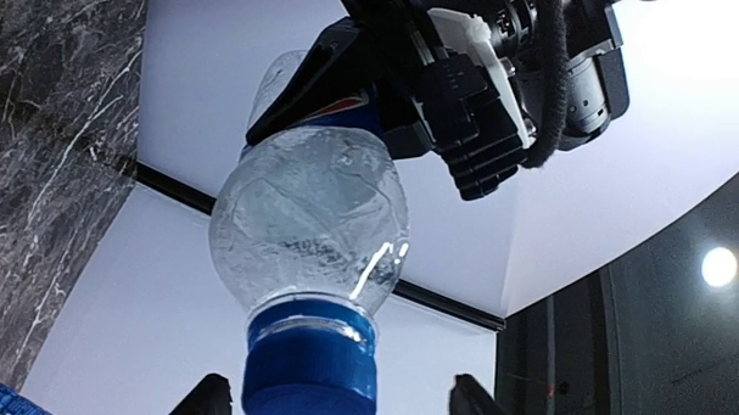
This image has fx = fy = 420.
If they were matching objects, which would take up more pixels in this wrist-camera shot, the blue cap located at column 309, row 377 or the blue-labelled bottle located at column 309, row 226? the blue cap
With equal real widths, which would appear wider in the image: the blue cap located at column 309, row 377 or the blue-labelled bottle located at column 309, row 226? the blue cap
